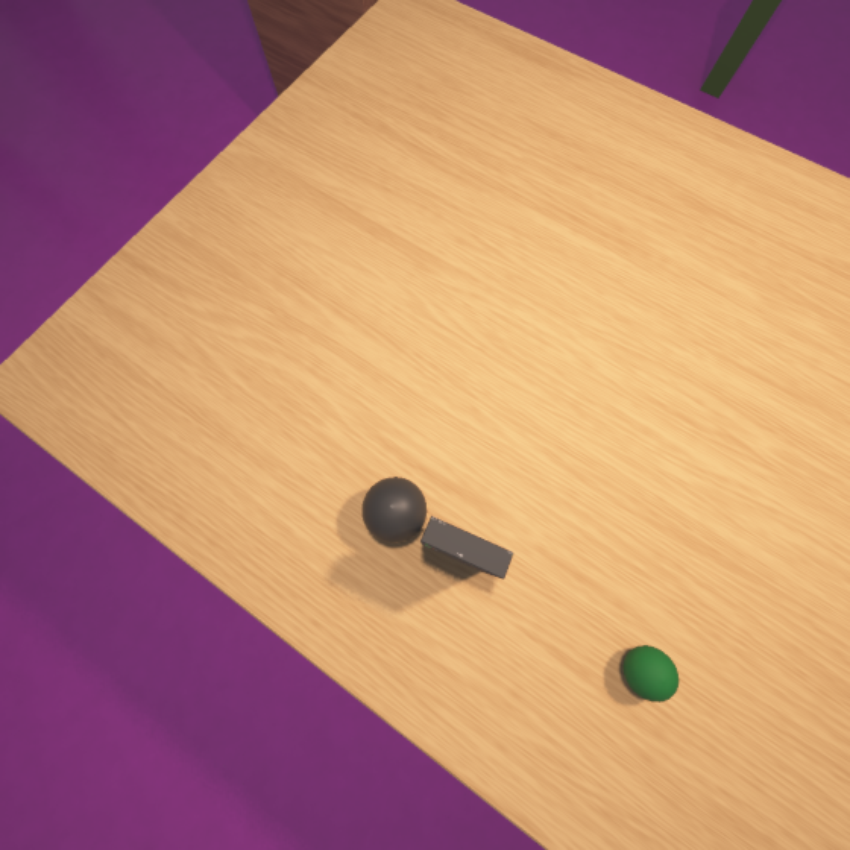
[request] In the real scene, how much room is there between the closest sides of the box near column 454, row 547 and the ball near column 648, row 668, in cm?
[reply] roughly 13.1 cm
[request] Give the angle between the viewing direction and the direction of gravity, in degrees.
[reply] roughly 16°
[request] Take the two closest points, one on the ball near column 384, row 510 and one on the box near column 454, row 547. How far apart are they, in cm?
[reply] roughly 0.5 cm
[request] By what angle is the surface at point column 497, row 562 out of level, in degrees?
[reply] roughly 0°
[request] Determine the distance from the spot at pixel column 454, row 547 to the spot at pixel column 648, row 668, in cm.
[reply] roughly 19.5 cm
